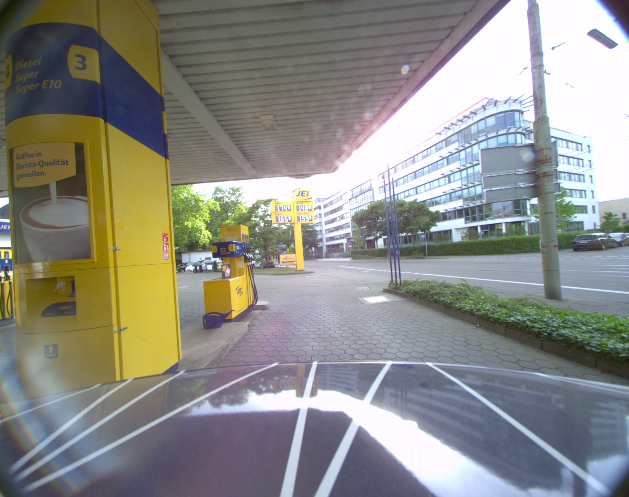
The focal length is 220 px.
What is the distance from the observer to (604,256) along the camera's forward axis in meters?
16.6

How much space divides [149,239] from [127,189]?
55cm

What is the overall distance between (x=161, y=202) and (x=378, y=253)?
42944 mm

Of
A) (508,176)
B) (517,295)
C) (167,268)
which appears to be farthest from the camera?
(517,295)

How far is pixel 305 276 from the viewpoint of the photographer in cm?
1818

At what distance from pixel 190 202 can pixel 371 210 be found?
30177 mm

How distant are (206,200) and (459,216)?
1646 inches

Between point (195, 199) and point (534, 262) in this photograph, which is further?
point (195, 199)

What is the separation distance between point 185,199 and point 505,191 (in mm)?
39654

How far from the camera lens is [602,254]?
17884 mm

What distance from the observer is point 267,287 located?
12.8m

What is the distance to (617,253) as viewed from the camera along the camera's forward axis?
17724 mm

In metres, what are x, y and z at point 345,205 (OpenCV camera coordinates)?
(9.36, -14.05, 68.54)

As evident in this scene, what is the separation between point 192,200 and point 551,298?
42.2 metres

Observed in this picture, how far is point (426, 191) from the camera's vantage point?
136 ft

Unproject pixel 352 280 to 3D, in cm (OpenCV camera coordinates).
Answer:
(229, 184, 1363)

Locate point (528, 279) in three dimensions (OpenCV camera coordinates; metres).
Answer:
(9.69, 1.31, 10.05)

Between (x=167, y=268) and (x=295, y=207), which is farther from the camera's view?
(x=295, y=207)

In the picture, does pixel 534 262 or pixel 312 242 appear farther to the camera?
pixel 312 242

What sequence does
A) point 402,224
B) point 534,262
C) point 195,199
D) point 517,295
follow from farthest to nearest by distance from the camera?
point 195,199, point 402,224, point 534,262, point 517,295

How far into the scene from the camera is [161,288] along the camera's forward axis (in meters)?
2.57

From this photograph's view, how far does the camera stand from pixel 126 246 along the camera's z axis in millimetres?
2164

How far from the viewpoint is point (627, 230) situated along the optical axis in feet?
107
